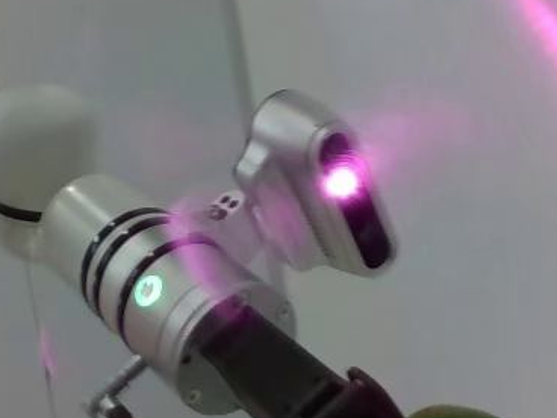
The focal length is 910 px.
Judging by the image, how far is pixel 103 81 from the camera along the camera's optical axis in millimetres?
1170

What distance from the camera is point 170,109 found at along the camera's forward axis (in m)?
1.182

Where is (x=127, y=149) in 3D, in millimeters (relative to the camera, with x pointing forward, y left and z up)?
(1176, 194, 78)

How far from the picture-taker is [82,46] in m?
1.165

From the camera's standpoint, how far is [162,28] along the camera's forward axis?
3.863 feet

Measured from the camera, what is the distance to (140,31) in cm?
117.5

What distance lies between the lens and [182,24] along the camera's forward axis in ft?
3.871

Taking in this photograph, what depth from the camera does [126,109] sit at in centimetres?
117.5

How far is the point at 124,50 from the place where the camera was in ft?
3.849

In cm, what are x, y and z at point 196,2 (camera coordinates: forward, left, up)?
(118.0, 10.6, 26.4)

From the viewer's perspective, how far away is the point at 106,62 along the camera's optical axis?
3.840 ft
